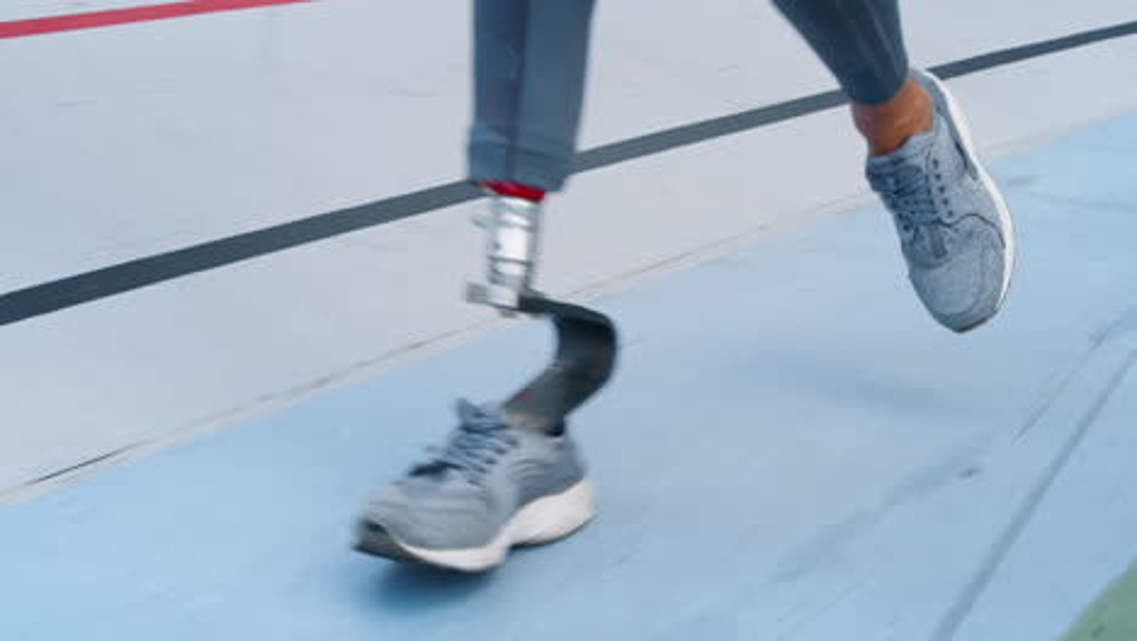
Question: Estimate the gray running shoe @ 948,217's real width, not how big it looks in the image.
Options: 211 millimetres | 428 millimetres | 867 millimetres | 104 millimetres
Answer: 104 millimetres

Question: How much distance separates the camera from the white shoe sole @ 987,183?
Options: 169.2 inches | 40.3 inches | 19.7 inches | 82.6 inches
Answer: 82.6 inches

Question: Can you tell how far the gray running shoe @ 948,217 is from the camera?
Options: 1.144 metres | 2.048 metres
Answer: 2.048 metres

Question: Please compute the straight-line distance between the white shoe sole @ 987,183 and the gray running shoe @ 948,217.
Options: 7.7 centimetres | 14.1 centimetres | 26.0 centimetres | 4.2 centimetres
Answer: 7.7 centimetres

